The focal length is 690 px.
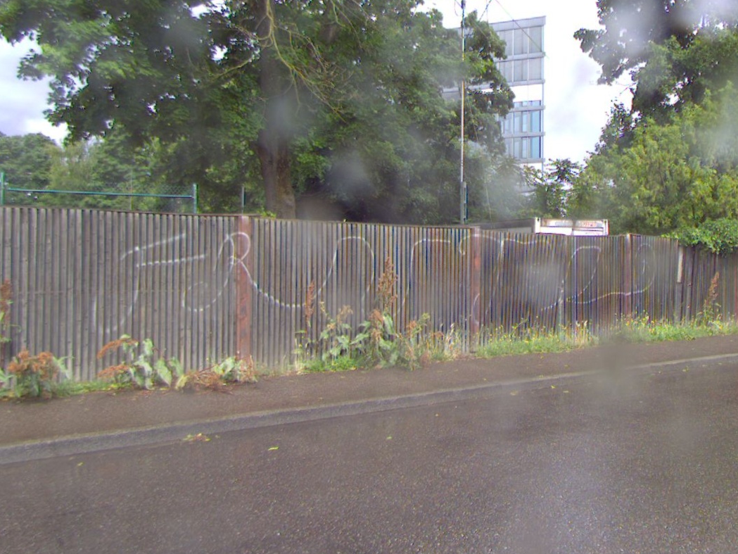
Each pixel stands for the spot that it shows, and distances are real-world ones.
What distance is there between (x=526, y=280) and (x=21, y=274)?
775 cm

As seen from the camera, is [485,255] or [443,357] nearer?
[443,357]

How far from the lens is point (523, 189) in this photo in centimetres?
3574

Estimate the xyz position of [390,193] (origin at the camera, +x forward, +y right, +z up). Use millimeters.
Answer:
(30655, 1026, 3560)

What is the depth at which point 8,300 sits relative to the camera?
8239 millimetres

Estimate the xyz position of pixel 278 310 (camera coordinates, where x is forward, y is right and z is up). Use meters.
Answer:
(9.90, -1.24, -0.44)

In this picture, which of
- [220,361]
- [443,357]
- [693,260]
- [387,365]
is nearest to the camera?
[220,361]

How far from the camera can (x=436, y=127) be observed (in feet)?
106

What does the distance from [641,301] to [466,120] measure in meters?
17.5

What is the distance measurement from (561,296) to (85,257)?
802 centimetres

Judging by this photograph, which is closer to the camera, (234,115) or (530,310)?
(530,310)

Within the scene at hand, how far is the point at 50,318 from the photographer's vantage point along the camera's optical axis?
8.49m

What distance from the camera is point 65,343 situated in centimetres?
859

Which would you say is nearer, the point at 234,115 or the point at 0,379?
the point at 0,379

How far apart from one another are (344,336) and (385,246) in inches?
58.5

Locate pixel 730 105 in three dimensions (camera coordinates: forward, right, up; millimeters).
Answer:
(19707, 10885, 4932)

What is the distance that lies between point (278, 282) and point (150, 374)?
2065mm

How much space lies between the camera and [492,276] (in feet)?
38.6

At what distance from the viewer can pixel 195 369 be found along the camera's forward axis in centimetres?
926

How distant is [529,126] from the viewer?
77.7 m

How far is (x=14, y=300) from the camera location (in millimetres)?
8307

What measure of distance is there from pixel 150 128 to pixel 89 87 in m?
1.45

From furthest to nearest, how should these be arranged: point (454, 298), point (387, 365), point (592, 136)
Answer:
point (592, 136), point (454, 298), point (387, 365)
